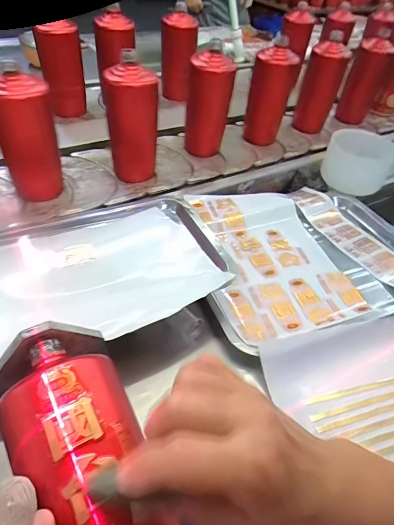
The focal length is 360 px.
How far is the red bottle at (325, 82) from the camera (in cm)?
77.9
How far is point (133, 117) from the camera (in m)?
0.55
